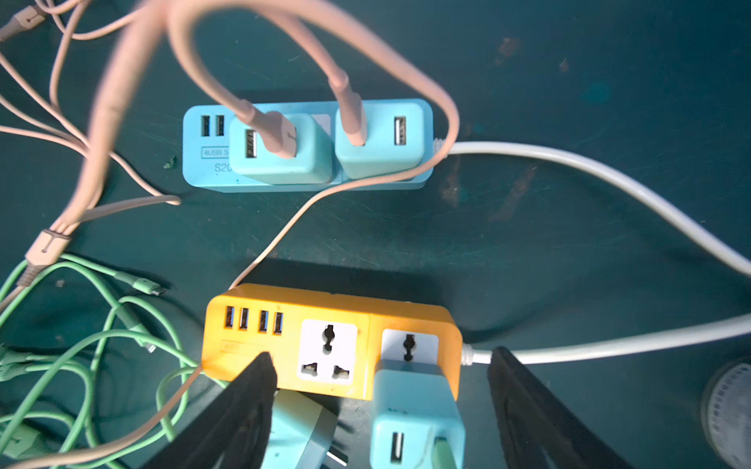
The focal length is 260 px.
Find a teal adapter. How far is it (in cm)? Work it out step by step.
Location: (418, 435)
Opposite edges: (373, 414), (460, 417)
Size in pixels = √((460 − 373)² + (417 − 414)²) = 87 px
Physical size ≈ 4.0 cm
Distance = focal length × physical size ÷ size in pixels = 260 × 4.0 ÷ 87 = 12.0 cm
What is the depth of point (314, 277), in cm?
19.4
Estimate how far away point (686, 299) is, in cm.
18.2
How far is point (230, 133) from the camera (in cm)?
13.0
